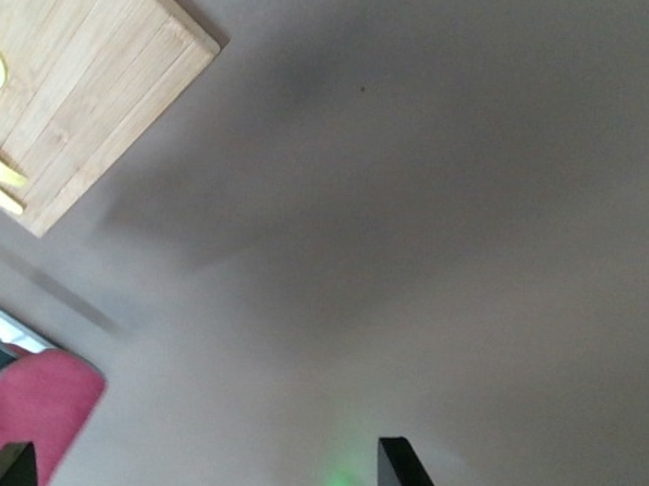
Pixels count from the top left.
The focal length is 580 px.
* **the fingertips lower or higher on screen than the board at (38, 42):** lower
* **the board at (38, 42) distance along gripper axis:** 301mm
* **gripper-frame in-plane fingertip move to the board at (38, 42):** 148mm to the left, then 175mm up
